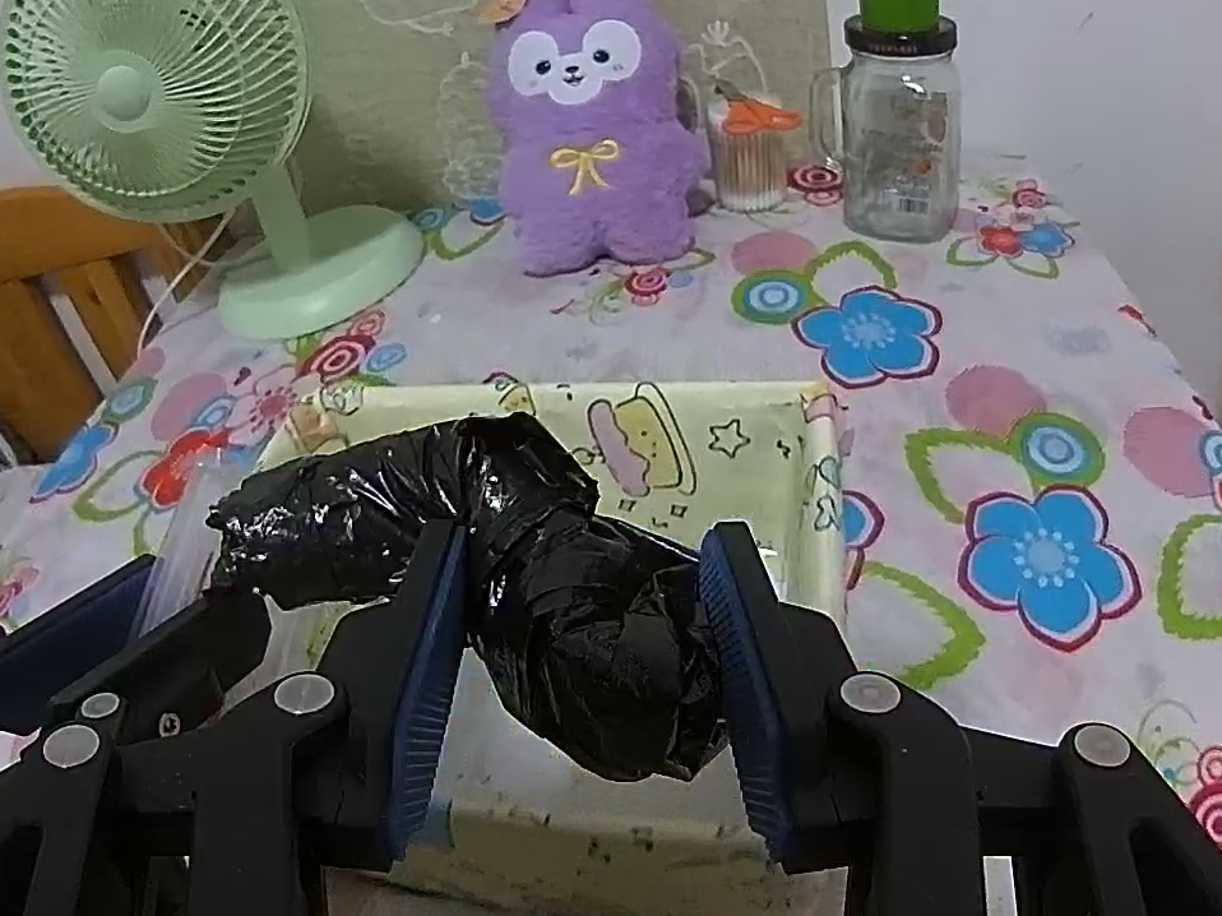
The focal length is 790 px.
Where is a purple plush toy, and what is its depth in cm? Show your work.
Position in the image: (601, 160)
Opposite edges: (498, 128), (676, 106)
Apparent size = sqrt((676 - 498)^2 + (128 - 106)^2) = 179 px
Real size: about 11.9 cm
Depth = focal length * real size / apparent size = 790 * 11.9 / 179 = 52.5 cm
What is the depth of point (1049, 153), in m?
0.565
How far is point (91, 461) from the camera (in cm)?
44.8
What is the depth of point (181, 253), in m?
0.667
